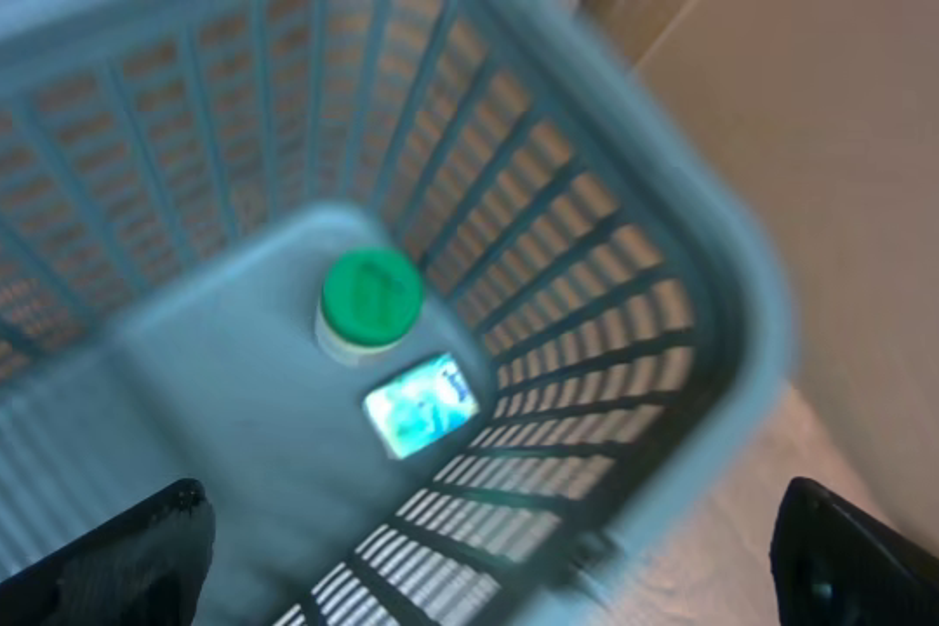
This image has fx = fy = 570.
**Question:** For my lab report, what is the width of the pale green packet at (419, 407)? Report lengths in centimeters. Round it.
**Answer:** approximately 8 cm

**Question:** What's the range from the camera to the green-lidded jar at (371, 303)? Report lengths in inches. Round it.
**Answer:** approximately 15 in

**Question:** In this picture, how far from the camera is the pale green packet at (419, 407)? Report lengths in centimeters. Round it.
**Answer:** approximately 42 cm

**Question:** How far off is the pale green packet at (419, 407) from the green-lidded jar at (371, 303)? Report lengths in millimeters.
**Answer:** approximately 91 mm

